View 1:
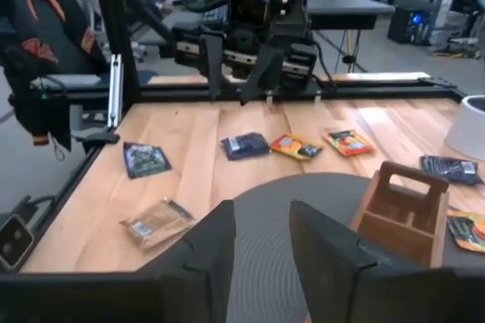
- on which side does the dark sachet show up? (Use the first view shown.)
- Right.
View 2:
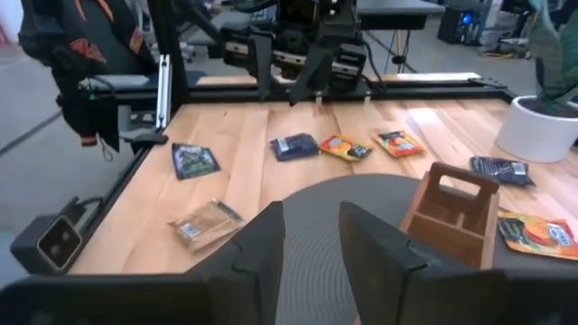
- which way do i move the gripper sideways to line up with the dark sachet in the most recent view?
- Right.
